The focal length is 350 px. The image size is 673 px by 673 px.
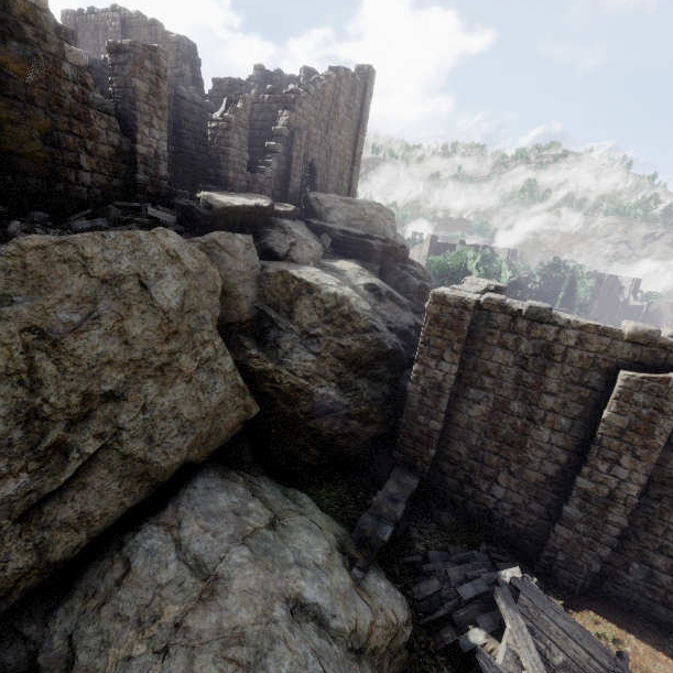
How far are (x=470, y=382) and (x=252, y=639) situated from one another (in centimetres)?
818

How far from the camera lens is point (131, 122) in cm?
1246

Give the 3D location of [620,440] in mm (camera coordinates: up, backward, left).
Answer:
(-2592, -8670, -7128)

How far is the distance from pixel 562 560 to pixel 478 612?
3611 millimetres

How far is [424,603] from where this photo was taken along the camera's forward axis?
8593mm

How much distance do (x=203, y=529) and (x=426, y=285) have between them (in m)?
18.5

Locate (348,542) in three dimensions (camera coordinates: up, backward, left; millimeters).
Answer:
(-5016, -8528, -306)

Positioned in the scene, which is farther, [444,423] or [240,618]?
[444,423]

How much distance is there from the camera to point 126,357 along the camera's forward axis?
823cm

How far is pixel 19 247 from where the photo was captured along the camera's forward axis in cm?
730

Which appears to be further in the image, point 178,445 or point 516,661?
point 178,445

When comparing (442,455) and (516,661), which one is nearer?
(516,661)

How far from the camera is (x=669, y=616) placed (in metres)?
9.18

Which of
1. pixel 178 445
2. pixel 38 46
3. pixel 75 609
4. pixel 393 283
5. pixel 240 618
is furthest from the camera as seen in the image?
pixel 393 283

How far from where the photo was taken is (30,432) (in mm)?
6820

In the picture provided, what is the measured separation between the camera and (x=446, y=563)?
382 inches

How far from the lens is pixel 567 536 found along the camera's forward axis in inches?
381

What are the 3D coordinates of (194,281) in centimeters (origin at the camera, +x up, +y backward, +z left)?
(153, -987, 393)

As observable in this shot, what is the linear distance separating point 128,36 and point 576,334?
3257 centimetres

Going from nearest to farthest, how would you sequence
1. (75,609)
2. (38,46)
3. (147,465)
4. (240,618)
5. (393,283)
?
(240,618) → (75,609) → (147,465) → (38,46) → (393,283)

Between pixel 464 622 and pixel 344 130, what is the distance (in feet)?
94.3

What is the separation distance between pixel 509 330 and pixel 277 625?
8.66m

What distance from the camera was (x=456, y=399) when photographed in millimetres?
10997
